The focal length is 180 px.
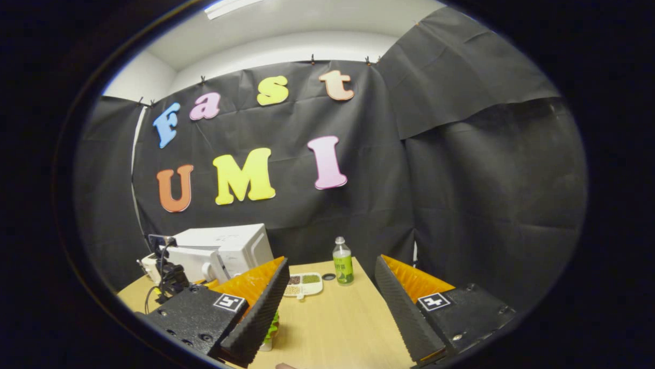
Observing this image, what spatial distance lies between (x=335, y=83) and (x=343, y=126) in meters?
0.343

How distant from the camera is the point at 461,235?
0.496 metres

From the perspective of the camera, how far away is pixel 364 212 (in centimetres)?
85.2

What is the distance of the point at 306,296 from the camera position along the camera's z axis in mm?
449

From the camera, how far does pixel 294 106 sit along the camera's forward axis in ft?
2.817

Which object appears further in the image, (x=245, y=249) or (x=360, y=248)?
(x=360, y=248)

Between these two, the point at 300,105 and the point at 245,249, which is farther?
the point at 300,105

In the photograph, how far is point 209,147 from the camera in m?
0.794

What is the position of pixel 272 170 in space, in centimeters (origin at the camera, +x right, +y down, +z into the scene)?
(-27.7, -8.2, 84.2)

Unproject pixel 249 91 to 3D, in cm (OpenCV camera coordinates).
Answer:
(-48.1, -66.3, 83.7)

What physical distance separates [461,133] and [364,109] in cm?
54.9

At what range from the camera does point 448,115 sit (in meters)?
0.484

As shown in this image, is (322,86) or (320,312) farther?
(322,86)

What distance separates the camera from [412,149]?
74.9 cm

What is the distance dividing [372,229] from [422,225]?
263 millimetres

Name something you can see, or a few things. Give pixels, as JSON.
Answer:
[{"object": "wooden table", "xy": [330, 327]}]

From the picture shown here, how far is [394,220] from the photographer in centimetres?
83.4

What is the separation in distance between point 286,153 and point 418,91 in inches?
29.44
